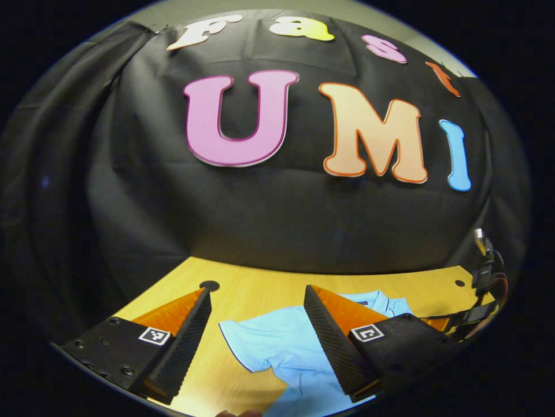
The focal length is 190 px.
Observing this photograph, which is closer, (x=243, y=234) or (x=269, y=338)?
(x=269, y=338)

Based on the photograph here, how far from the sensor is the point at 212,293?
0.368 m

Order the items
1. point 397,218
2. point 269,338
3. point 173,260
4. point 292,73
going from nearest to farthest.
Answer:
point 269,338, point 292,73, point 397,218, point 173,260

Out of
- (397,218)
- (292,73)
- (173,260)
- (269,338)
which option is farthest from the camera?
(173,260)

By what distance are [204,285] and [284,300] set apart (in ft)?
0.647

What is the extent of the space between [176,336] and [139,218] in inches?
21.24

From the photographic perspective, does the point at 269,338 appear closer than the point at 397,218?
Yes

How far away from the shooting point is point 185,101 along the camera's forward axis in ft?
1.230

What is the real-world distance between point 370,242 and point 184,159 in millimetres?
546

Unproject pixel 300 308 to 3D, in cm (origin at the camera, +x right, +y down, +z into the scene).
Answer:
(5.4, 23.9, 33.7)

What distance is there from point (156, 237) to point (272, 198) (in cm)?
38.6

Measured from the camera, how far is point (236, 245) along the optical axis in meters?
0.478

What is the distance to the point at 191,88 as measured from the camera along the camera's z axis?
36.2 cm

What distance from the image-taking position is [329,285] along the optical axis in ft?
1.419

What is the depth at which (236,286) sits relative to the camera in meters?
0.409

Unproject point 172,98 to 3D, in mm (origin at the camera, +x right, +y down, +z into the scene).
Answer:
(-283, -358, 371)

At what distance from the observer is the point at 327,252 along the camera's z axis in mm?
463

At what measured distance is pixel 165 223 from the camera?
46.7cm

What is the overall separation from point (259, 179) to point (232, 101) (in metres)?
0.242

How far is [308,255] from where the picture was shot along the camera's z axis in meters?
0.470

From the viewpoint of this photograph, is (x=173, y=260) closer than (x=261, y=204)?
No

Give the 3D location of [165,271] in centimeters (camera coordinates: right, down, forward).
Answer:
(-37.1, 24.2, 50.1)

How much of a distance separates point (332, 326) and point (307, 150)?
0.387 m
